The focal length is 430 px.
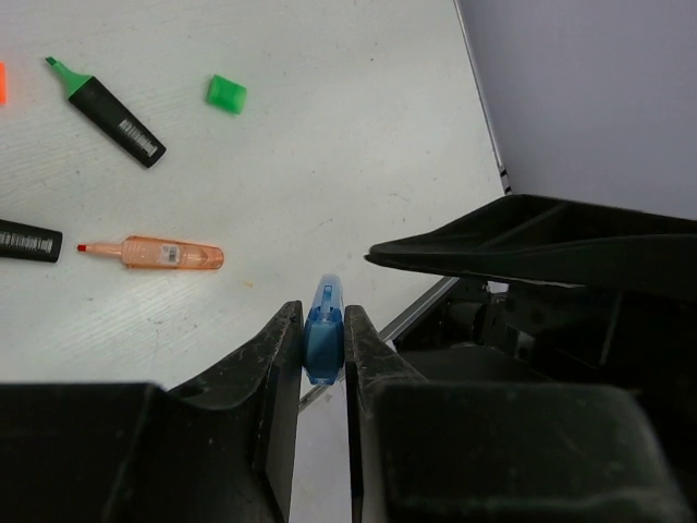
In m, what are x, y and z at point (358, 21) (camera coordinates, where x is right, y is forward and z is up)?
(0.021, 0.491, 0.282)

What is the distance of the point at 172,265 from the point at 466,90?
0.484m

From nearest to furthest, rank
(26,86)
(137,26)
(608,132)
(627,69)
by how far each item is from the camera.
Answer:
(26,86) < (137,26) < (627,69) < (608,132)

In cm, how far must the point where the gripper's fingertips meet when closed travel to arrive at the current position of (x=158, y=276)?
26.8

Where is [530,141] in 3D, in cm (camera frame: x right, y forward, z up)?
(30.3, 67.7, 19.8)

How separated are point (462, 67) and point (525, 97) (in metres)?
0.118

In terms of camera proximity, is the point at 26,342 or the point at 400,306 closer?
the point at 26,342

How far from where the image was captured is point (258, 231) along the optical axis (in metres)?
0.426

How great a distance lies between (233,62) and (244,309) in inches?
9.30

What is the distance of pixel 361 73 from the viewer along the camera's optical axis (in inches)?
19.55

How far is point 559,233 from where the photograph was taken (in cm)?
16.7

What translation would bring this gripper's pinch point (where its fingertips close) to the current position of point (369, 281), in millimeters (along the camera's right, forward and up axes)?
(41, 370, -3)

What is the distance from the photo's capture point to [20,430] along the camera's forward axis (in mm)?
32

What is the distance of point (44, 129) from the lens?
1.030 feet

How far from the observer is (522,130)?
0.677 metres

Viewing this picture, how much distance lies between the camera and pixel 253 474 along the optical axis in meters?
0.061

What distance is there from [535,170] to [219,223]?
21.20 inches

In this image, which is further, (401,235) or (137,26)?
(401,235)

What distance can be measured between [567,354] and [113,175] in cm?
34.3

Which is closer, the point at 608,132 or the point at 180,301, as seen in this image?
the point at 180,301

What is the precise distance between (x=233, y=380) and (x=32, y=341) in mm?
316

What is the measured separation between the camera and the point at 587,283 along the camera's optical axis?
13.5cm

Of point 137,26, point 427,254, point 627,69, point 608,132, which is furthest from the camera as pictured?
point 608,132

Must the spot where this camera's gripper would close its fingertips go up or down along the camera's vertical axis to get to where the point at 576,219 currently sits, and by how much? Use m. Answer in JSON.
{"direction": "up", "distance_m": 0.034}

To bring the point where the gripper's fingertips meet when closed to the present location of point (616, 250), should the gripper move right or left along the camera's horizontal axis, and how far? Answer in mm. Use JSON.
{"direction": "right", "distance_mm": 90}

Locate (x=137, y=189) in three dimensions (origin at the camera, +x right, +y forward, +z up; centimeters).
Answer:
(-17.0, 35.6, 6.4)

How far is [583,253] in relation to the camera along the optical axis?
134 millimetres
